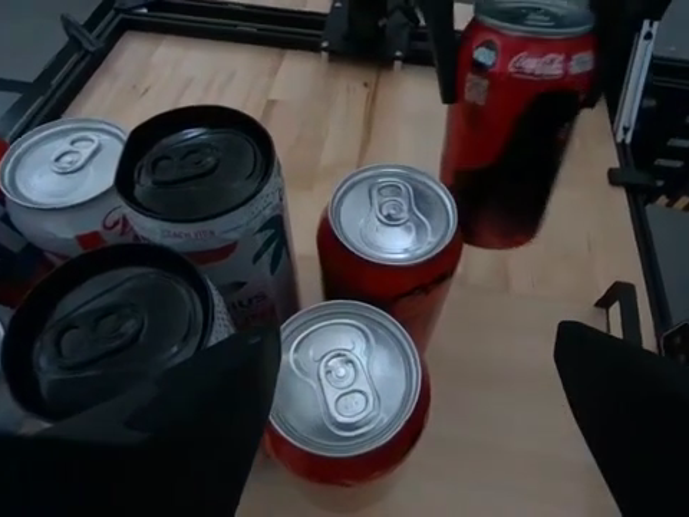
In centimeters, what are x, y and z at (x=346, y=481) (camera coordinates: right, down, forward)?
(0.1, 7.3, 15.0)

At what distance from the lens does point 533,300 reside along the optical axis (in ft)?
1.012

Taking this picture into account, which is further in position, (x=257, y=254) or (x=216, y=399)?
(x=257, y=254)

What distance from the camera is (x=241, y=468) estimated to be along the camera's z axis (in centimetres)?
8.6

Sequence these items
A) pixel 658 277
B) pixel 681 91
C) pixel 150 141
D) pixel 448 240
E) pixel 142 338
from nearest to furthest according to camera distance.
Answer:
pixel 142 338, pixel 150 141, pixel 448 240, pixel 658 277, pixel 681 91

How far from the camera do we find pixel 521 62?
0.188 meters

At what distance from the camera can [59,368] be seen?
125 mm

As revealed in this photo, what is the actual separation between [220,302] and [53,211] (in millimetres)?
103

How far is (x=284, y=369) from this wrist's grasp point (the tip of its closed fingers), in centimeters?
6.5

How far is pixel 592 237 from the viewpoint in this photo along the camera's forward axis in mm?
510

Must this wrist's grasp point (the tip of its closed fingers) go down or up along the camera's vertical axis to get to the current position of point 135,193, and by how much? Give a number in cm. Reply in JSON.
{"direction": "up", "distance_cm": 4.1}

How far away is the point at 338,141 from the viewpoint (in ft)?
1.947

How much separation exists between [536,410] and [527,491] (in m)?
0.047

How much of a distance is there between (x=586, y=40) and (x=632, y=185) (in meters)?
0.445

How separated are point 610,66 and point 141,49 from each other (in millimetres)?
672

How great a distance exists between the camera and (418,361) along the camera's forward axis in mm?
157

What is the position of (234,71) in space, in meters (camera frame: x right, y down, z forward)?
(-0.154, -0.265, 0.670)

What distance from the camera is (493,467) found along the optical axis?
0.825ft

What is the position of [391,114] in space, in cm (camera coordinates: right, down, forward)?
(6.4, -19.3, 62.2)

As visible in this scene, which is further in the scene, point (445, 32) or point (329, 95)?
point (329, 95)

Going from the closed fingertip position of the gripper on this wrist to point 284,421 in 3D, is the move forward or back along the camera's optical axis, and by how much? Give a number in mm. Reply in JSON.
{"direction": "forward", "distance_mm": 41}

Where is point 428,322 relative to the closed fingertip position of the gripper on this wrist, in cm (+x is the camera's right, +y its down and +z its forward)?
(2.2, 1.1, 11.4)

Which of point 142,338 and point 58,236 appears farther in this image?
point 58,236

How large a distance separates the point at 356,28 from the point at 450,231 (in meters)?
0.574

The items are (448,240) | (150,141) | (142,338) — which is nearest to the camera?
(142,338)

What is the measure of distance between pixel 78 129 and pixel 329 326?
5.96 inches

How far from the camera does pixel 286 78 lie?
66.1 centimetres
